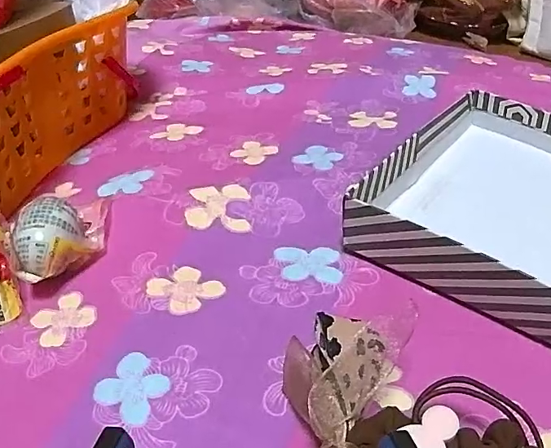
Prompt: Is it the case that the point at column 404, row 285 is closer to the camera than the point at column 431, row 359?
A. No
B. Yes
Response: A

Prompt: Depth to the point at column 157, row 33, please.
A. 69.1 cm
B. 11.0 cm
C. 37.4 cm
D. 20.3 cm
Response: A

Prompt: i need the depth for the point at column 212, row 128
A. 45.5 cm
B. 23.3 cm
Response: A

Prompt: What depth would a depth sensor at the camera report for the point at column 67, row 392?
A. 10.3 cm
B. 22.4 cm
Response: B

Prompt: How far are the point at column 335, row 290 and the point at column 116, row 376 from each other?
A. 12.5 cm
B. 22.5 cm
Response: A

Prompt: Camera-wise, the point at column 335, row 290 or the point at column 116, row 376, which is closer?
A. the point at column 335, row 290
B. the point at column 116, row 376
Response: B

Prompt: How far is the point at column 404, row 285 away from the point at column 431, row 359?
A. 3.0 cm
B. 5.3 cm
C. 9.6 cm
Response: B

